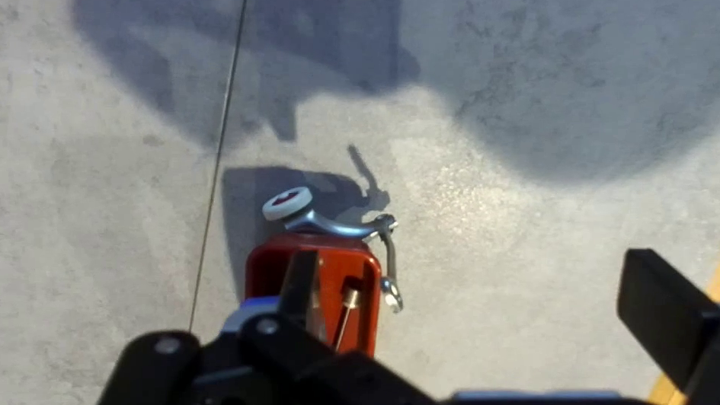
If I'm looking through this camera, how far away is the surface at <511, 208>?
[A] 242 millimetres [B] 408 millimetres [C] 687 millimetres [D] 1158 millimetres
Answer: [A] 242 millimetres
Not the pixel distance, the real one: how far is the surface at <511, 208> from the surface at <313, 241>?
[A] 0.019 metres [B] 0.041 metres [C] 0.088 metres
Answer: [C] 0.088 metres
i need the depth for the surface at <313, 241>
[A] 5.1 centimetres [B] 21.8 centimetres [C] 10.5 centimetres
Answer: [B] 21.8 centimetres
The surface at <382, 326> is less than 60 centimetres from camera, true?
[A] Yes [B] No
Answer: [A] Yes
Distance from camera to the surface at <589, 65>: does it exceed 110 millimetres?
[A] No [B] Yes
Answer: [B] Yes
